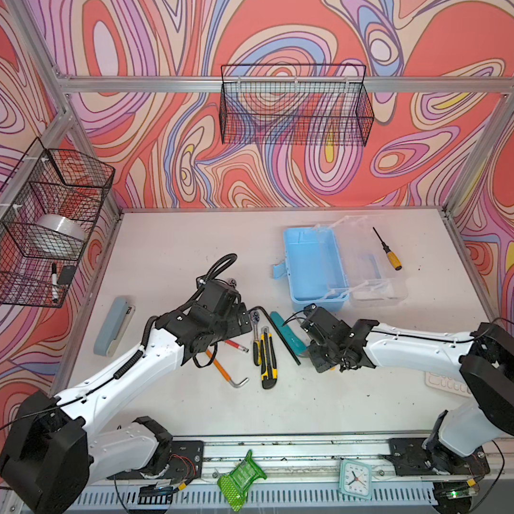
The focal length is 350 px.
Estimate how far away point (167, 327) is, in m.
0.581
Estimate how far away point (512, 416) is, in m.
0.444
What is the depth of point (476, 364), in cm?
45.9
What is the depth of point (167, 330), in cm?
56.4
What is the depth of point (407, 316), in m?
0.980
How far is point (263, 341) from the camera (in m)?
0.911
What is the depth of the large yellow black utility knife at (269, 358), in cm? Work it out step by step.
Actual size ≈ 15.3 cm
Edge pixels: (269, 328), (269, 388)
Apparent size = 388 - 328 = 60 px
Distance = focal length × actual size / apparent size = 350 × 15.3 / 60 = 89.2 cm
